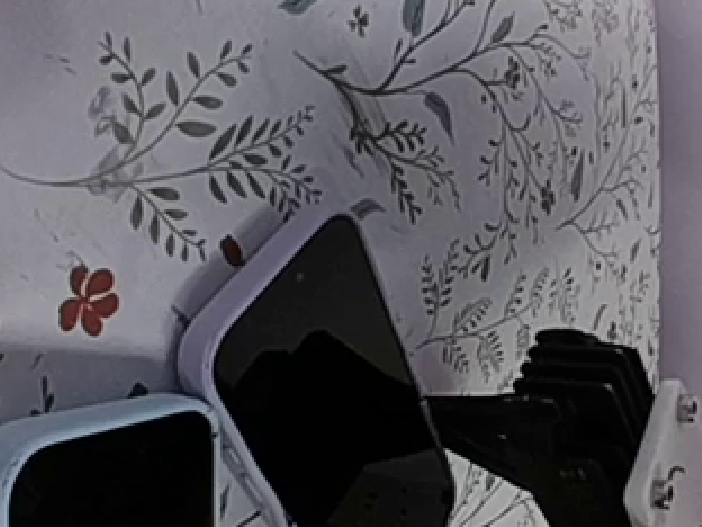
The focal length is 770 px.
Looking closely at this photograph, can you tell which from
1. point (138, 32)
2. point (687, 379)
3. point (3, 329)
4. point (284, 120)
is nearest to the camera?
point (3, 329)

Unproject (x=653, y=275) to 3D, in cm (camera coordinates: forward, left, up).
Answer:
(59.9, -24.9, -1.1)

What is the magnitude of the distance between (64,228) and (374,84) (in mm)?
128

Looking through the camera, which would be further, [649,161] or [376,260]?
[649,161]

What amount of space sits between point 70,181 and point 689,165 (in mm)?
588

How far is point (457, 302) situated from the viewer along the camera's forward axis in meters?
0.314

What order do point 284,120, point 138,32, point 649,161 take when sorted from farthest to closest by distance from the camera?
point 649,161, point 284,120, point 138,32

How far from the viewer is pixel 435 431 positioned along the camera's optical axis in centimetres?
28.0

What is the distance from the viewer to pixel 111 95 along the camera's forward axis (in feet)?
0.557

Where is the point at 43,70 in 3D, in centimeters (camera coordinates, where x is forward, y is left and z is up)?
(15.4, 6.7, 4.1)

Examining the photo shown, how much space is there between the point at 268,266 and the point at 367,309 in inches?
1.87

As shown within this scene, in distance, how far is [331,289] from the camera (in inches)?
9.07

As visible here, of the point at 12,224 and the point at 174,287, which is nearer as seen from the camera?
the point at 12,224

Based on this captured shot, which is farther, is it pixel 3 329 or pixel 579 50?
pixel 579 50

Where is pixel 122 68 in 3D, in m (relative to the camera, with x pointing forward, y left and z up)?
(0.171, 0.054, 0.045)

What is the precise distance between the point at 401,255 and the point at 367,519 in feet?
0.309

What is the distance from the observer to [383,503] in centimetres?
25.8

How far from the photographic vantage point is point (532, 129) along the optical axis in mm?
367

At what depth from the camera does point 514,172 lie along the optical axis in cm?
35.4

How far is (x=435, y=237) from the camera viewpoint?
298mm

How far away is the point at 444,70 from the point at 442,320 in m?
0.100

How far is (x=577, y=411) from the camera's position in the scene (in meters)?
0.153

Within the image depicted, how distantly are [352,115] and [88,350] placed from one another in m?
0.120
